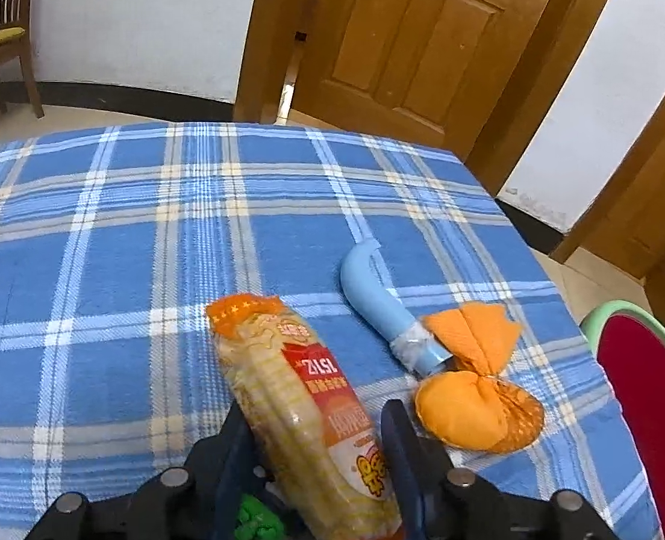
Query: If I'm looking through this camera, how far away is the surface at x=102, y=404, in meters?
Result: Around 0.11 meters.
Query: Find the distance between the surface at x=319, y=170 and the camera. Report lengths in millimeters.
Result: It's 236 millimeters away.
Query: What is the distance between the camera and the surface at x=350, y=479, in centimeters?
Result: Somewhere near 8 centimeters.
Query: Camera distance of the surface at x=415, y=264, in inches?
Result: Roughly 8 inches from the viewpoint.
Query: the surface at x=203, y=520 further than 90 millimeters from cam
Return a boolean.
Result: false
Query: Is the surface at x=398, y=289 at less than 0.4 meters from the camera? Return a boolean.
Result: true
